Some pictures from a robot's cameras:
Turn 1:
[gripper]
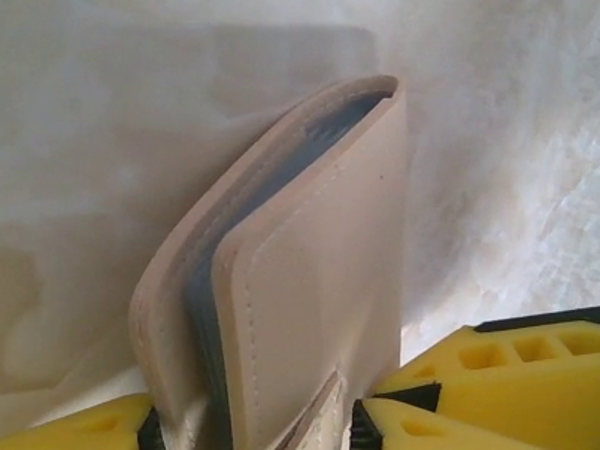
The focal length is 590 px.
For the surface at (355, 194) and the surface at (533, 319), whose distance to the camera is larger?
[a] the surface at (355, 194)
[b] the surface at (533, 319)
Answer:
[b] the surface at (533, 319)
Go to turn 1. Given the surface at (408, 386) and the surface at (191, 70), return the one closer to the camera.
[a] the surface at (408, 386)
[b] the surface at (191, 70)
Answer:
[b] the surface at (191, 70)
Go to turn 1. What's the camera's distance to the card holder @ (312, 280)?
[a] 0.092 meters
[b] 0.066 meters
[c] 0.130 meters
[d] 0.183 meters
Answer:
[a] 0.092 meters
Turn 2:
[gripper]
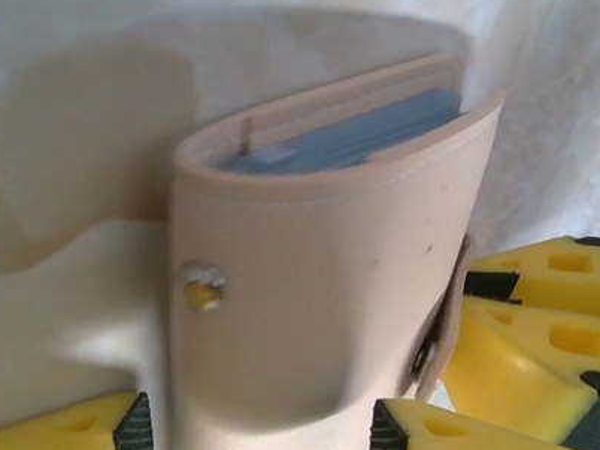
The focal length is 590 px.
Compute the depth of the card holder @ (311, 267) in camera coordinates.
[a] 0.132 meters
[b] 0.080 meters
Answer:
[b] 0.080 meters
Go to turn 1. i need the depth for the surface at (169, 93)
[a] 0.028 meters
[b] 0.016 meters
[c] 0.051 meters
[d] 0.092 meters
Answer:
[d] 0.092 meters
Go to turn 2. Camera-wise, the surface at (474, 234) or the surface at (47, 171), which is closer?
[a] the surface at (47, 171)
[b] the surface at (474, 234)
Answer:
[a] the surface at (47, 171)
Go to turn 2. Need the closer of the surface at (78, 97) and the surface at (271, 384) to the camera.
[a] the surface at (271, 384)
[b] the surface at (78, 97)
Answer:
[b] the surface at (78, 97)
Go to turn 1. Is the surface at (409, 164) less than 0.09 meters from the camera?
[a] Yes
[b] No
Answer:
[b] No
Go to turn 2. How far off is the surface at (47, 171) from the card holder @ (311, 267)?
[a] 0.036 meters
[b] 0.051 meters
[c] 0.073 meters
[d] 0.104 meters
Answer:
[a] 0.036 meters
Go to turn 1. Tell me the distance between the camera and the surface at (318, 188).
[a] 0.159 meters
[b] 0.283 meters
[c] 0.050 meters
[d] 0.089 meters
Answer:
[d] 0.089 meters
